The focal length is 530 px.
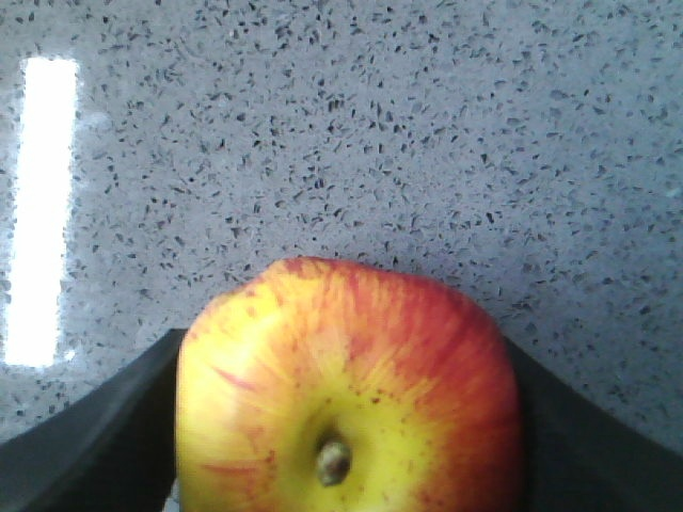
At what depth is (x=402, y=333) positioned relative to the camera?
0.09 m

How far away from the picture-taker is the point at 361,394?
0.09 m

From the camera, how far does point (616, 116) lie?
0.16 meters

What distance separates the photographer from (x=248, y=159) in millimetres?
152

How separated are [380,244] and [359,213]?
0.01m

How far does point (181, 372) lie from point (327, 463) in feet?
0.09

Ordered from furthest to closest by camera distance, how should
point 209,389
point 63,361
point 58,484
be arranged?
point 63,361, point 209,389, point 58,484

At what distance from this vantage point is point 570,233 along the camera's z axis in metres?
0.15

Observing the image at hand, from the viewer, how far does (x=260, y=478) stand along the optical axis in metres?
0.08

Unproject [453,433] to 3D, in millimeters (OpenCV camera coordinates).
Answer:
(18, 32, 88)

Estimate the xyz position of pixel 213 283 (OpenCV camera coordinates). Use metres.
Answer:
(-0.037, 0.013, 0.151)

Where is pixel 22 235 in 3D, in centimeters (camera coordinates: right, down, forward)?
(-9.0, -0.1, 15.1)

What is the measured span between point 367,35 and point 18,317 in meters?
0.13

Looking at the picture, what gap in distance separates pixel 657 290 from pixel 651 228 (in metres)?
0.02

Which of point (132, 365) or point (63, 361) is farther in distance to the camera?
point (63, 361)

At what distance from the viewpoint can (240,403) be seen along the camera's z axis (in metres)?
0.09

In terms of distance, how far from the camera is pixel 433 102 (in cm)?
15.4

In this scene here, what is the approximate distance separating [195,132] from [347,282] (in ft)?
0.27

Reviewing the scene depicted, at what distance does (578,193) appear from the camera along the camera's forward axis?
0.15m

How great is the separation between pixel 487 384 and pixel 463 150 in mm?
82

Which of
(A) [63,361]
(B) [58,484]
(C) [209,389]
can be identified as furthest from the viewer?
(A) [63,361]

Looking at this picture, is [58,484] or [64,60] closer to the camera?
[58,484]

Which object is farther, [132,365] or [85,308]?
[85,308]
